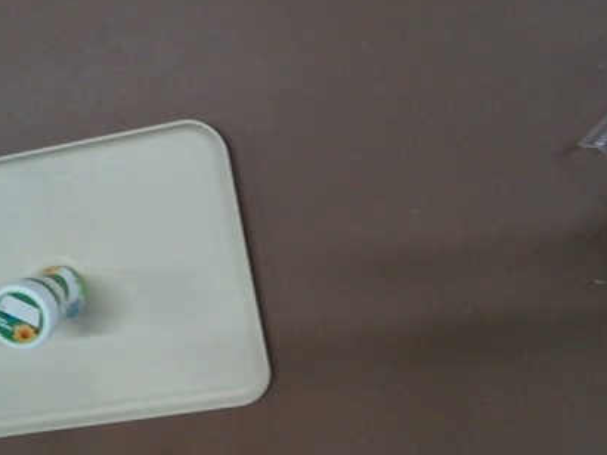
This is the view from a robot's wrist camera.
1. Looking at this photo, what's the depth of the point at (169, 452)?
54.8 cm.
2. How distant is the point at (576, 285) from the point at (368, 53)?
27.4 cm.
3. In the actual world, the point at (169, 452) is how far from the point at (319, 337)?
19.5 cm.
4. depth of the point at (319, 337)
52.8 cm.
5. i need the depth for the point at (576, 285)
51.9 cm.
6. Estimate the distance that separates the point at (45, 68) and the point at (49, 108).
3.4 cm.
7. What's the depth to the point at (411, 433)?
54.2 cm.
